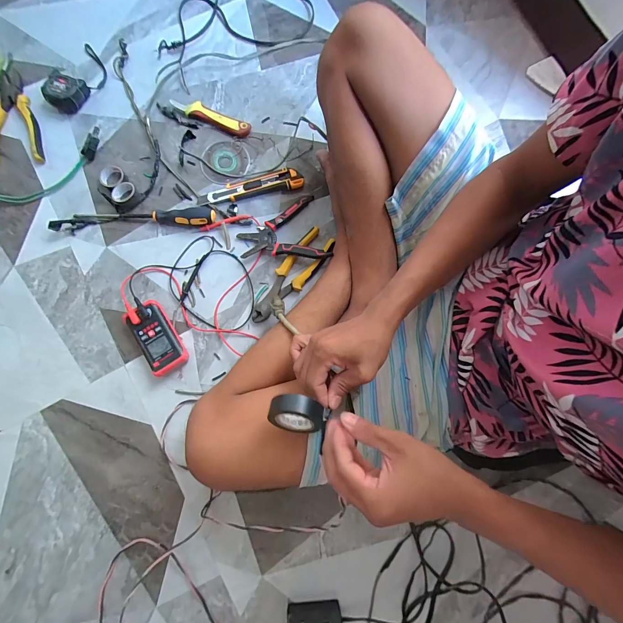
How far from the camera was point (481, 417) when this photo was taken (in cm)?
38.4

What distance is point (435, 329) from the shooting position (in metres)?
0.418

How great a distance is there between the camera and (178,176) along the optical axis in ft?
1.883

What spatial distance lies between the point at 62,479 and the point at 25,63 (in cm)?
77.2

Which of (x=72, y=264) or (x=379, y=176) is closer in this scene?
(x=379, y=176)

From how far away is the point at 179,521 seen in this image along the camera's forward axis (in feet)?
1.620

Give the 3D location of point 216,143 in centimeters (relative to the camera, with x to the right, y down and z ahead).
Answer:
(-18.3, -32.6, 58.4)

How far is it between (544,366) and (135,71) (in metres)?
0.822

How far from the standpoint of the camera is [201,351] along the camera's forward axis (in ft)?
1.765

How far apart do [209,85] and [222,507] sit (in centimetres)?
76.8

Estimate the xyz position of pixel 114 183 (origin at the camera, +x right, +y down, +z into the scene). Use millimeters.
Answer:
(-362, -236, 554)

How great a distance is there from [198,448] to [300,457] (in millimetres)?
122

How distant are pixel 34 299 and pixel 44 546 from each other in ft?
1.278

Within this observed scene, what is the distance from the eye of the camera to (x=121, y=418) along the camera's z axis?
51.4cm

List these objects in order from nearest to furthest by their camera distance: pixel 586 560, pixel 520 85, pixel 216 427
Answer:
pixel 586 560 < pixel 216 427 < pixel 520 85

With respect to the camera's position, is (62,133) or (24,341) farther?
(62,133)

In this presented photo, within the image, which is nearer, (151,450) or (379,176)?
(379,176)

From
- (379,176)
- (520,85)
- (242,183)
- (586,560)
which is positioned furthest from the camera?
(520,85)

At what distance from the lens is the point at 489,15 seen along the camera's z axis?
0.696 meters

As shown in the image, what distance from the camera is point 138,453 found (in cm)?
51.0

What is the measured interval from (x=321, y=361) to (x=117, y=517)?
0.440 meters

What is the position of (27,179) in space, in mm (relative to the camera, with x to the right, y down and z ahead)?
(-527, -245, 554)

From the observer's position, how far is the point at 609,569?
253mm
